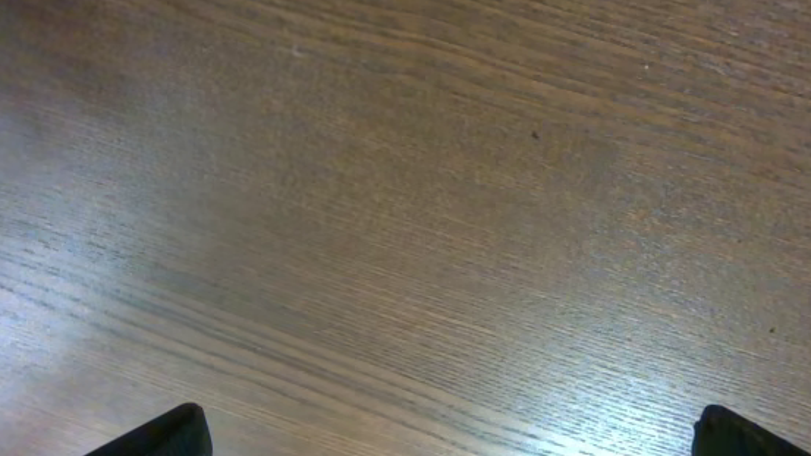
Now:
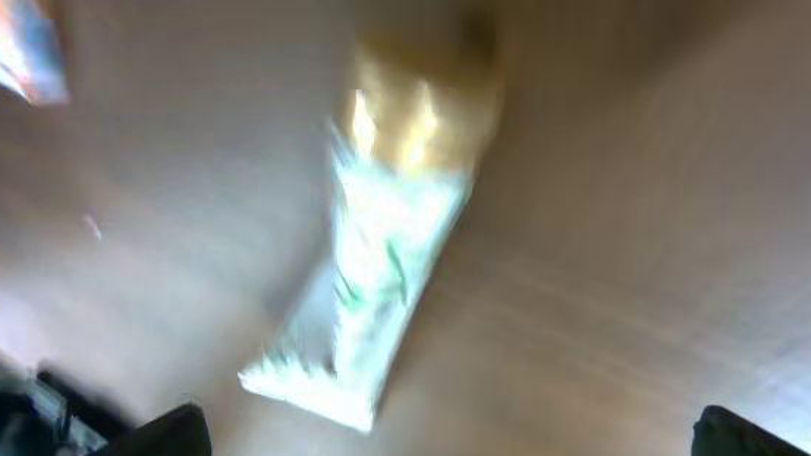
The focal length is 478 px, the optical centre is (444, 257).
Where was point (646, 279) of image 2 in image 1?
[366, 344]
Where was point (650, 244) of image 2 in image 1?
[367, 319]
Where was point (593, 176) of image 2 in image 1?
[327, 272]
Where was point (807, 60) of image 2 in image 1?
[439, 213]
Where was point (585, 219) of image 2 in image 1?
[324, 302]
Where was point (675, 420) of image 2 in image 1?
[394, 447]
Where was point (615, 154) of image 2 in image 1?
[341, 258]
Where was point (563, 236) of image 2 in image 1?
[309, 314]
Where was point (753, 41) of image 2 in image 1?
[412, 199]
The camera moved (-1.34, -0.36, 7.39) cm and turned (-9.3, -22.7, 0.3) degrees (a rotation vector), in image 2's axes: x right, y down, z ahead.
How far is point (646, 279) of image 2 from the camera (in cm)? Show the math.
Same point in image 1: (366, 344)
Lens distortion: small
Without the rotation = (366, 344) rotated by (9.3, 22.7, -0.3) degrees = (559, 265)
Shift in x = 559 - 646 = -87 px
Pixels from centre = 559 - 444 = 115 px
Depth = (focal length * move right - pixels from centre * move ahead) / shift = (478 * (-1.34) - 115 * 7.39) / (-87) = (-640.52 - 849.85) / (-87) = -1490.37 / (-87) = 17.1 cm
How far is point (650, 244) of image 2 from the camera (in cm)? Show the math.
Same point in image 1: (367, 319)
Lens distortion: small
Without the rotation = (367, 319) rotated by (9.3, 22.7, -0.3) degrees = (560, 240)
Shift in x = 560 - 650 = -90 px
Pixels from centre = 560 - 444 = 116 px
Depth = (focal length * move right - pixels from centre * move ahead) / shift = (478 * (-1.34) - 116 * 7.39) / (-90) = (-640.52 - 857.24) / (-90) = -1497.76 / (-90) = 16.6 cm
